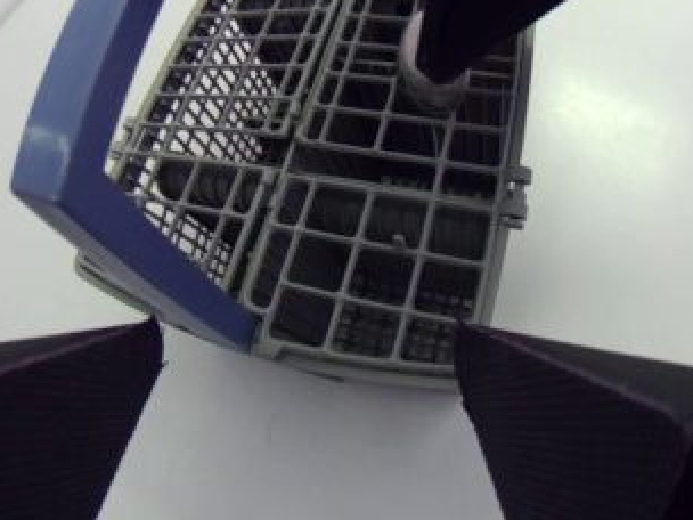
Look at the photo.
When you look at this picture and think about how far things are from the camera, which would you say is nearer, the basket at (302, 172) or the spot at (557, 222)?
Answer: the basket at (302, 172)
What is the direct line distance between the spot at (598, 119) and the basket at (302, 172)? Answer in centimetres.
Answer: approximately 19.9 cm
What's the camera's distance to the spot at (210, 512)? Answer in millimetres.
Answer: approximately 256 mm
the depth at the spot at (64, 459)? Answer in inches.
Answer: approximately 2.6 in
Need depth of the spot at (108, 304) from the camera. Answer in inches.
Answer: approximately 12.3 in
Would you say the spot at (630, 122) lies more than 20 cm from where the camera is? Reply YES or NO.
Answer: YES
